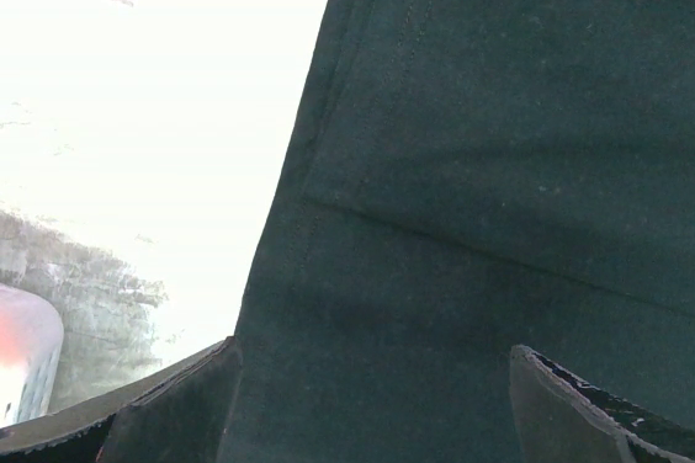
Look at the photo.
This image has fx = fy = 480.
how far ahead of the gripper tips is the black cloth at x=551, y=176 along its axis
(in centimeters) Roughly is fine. 10 centimeters
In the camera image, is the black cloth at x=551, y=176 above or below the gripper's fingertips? above
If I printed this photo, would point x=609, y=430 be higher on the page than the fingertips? no
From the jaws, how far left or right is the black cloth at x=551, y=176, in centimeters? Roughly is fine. right by 8 centimeters
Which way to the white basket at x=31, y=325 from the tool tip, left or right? left
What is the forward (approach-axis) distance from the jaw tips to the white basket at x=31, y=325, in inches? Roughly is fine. 1 inch
